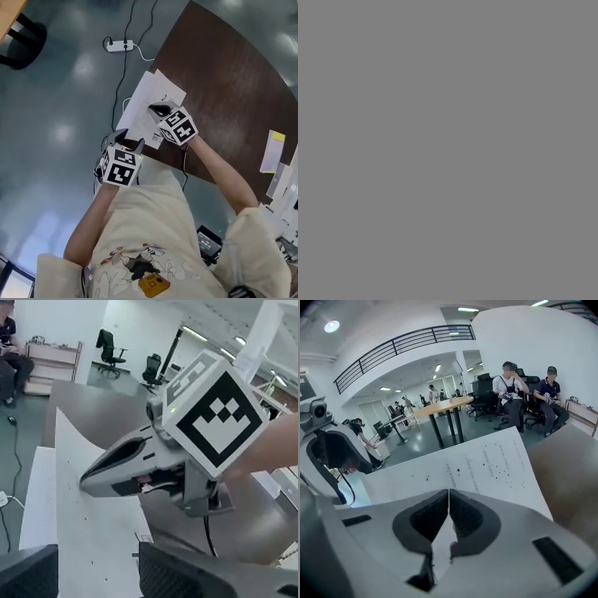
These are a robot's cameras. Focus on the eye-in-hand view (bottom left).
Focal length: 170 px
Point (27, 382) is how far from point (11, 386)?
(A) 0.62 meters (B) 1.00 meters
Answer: A
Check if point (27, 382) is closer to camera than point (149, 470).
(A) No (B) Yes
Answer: A
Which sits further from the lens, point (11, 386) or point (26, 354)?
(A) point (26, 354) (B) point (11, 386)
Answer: A
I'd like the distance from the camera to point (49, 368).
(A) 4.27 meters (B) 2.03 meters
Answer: B
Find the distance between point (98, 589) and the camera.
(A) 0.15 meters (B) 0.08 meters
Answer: A
